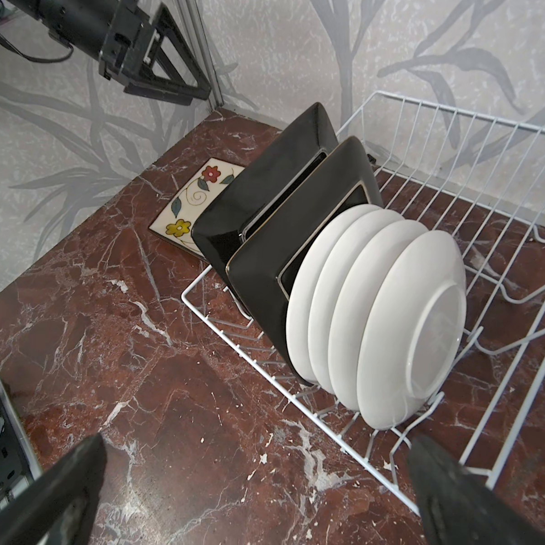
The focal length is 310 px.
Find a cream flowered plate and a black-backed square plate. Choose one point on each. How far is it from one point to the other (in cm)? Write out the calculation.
Cream flowered plate: at (174, 222), depth ≈ 60.0 cm
Black-backed square plate: at (340, 186), depth ≈ 30.6 cm
Difference across the image ≈ 24.1 cm
Depth difference = 60.0 - 30.6 = 29.4 cm
Distance = √(difference across the image² + depth difference²) = √(24.1² + 29.4²) = 38.0 cm
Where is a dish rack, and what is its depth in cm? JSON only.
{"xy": [525, 190], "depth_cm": 46.8}
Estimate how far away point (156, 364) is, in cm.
47.1
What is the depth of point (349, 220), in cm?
30.0
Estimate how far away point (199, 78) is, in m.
0.319
